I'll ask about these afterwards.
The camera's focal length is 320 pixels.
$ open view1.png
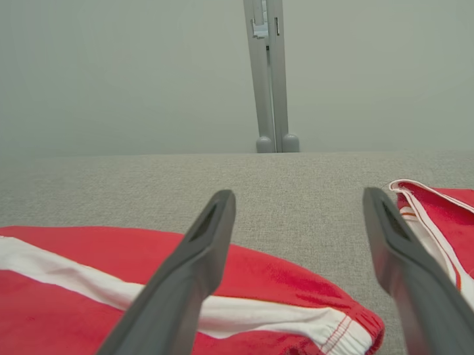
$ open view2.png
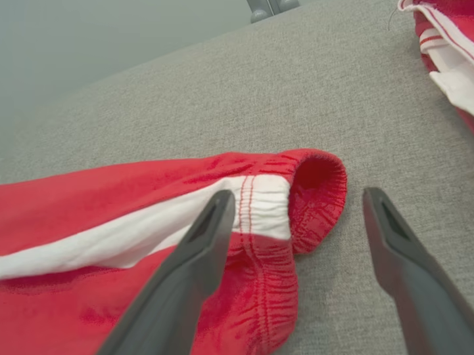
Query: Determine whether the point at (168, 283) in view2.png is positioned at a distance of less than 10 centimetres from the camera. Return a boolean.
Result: True
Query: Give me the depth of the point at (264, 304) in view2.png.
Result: Approximately 12.8 centimetres.
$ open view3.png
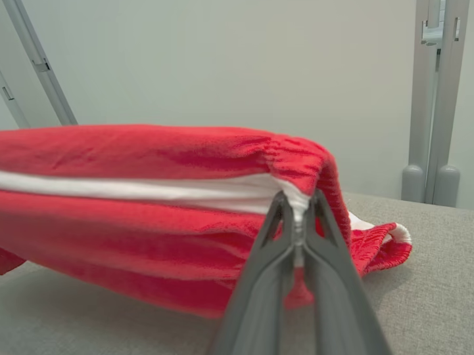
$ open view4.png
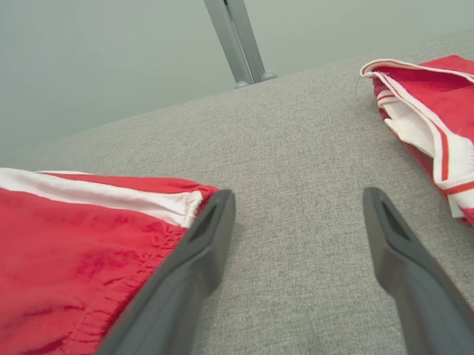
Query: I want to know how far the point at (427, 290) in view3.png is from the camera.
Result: Approximately 20.1 centimetres.
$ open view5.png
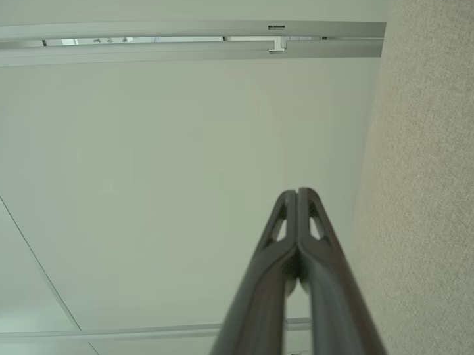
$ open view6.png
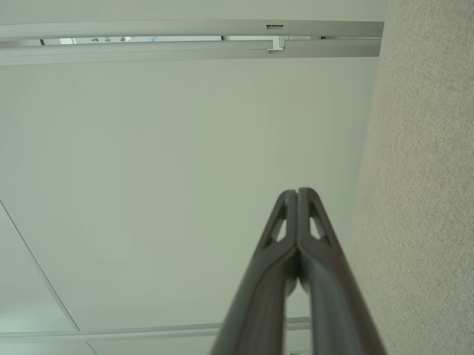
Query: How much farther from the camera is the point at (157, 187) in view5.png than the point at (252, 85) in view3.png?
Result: 17.6 centimetres.
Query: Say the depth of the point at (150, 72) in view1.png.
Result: Approximately 71.3 centimetres.
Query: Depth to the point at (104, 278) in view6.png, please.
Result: Approximately 99.8 centimetres.
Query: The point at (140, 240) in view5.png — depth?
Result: Approximately 91.9 centimetres.
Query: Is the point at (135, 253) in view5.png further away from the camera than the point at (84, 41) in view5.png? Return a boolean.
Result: True
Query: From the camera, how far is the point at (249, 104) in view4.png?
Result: Approximately 34.2 centimetres.
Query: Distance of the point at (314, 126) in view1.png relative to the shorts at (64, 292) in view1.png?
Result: Approximately 61.7 centimetres.
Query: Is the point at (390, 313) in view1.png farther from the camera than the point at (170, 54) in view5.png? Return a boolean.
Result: False
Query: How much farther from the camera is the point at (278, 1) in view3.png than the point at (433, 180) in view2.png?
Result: 39.8 centimetres.
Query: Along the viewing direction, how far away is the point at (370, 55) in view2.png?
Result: Approximately 21.5 centimetres.
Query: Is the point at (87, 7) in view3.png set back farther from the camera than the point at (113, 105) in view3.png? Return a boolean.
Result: False
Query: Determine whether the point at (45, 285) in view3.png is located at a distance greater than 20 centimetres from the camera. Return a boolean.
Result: True
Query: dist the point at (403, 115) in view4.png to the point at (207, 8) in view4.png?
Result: Approximately 53.4 centimetres.
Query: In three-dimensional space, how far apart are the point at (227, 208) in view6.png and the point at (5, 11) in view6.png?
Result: Approximately 62.1 centimetres.
